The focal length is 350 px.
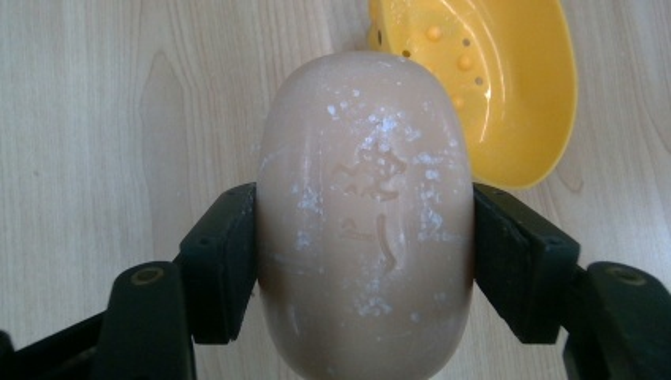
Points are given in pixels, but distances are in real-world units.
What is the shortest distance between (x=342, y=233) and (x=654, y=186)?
0.224m

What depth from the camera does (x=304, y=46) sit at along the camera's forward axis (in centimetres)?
18.9

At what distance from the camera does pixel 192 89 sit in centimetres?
18.2

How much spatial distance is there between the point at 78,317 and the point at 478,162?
20.2 cm

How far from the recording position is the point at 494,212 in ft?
0.263

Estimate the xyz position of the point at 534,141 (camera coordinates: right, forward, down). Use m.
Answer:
(0.085, 0.146, -0.020)

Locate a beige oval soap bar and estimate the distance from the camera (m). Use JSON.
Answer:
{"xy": [366, 214], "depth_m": 0.076}

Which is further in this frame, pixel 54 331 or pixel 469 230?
pixel 54 331

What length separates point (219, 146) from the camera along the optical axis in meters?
0.180

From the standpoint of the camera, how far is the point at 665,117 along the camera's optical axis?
0.205 m

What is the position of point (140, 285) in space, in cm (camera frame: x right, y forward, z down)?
(-3.5, 6.2, 1.7)

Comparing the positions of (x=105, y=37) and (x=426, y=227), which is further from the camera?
(x=105, y=37)

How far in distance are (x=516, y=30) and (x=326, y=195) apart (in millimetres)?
149

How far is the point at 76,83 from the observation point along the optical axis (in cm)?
17.7

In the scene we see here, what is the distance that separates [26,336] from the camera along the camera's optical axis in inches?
6.45

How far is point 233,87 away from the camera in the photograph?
183 millimetres

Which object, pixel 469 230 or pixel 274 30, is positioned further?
pixel 274 30

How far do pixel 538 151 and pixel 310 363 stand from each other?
0.123 metres
